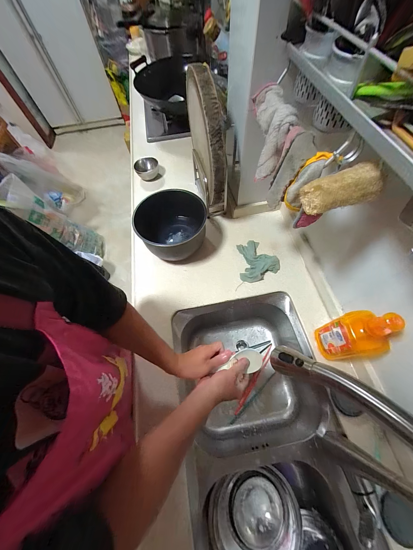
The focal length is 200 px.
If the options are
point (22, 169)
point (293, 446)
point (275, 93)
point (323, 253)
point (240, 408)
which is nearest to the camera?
point (275, 93)

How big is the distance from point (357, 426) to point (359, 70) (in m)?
0.701

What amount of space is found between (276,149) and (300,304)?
446 mm

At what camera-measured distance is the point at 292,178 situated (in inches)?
15.12

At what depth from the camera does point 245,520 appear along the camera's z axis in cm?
50.3

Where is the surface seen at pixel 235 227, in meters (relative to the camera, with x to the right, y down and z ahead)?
(0.115, -0.189, 0.801)

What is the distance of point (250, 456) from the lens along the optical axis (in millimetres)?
510

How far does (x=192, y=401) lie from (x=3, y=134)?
220.3cm

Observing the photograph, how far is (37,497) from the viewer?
0.177 meters

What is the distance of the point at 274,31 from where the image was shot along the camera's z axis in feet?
1.246

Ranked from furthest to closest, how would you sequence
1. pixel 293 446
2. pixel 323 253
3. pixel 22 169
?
1. pixel 22 169
2. pixel 323 253
3. pixel 293 446

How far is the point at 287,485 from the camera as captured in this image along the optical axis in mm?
566

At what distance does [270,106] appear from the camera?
1.592ft

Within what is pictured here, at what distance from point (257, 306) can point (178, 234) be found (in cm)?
39.6

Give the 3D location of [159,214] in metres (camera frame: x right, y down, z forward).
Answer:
(-0.170, -0.216, 0.717)

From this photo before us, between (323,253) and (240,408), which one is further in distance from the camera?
(240,408)

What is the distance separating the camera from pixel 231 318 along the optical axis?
798 millimetres

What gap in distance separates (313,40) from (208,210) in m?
0.497

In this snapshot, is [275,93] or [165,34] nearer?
[275,93]

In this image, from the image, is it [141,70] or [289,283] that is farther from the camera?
[141,70]

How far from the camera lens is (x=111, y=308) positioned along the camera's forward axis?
38.9 centimetres

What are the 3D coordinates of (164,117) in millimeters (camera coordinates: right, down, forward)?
(-258, -976, 1242)

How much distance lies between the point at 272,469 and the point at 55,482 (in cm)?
60.4
